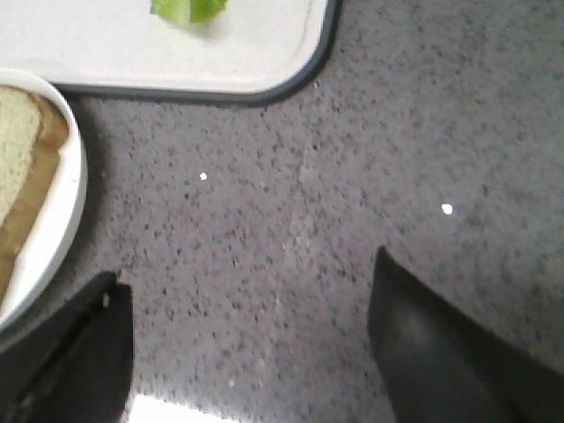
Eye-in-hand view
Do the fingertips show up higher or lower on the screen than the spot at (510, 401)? higher
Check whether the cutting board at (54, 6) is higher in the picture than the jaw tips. yes
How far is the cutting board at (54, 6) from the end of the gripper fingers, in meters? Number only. 0.328
